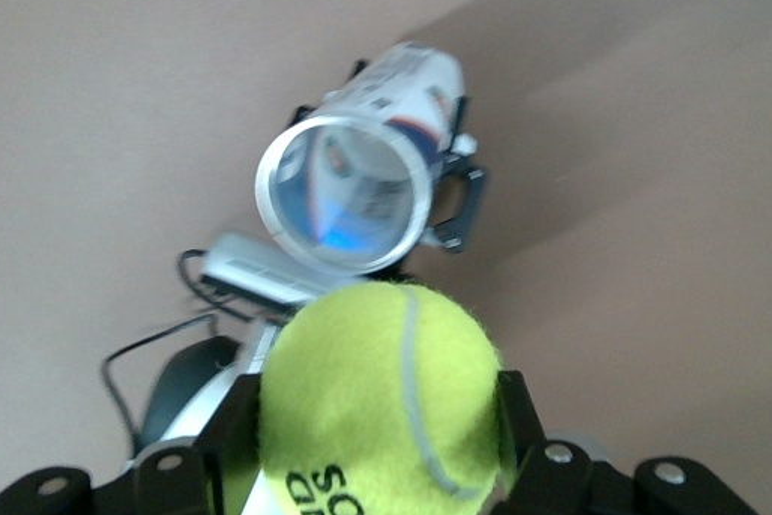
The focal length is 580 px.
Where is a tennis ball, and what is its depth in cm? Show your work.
Position in the image: (379, 418)
Edges: (260, 412), (496, 412)
Size in pixels = 496 − 260 = 236 px
True size ≈ 5.5 cm
Distance from the camera = focal length × true size / size in pixels = 580 × 5.5 / 236 = 13.5 cm
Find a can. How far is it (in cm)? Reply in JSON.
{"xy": [346, 182], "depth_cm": 33.9}
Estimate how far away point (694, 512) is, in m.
0.093
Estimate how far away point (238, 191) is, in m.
0.504
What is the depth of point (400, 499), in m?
0.123
